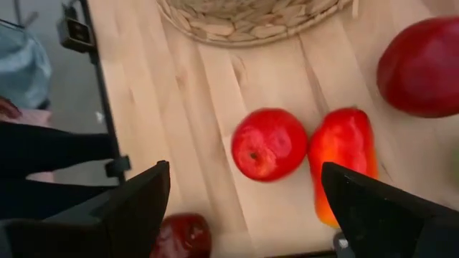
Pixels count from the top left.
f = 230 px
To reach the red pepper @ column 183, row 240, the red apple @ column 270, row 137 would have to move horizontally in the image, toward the left.
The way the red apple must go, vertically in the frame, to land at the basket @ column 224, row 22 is up.
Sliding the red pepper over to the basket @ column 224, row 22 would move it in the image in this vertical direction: up.
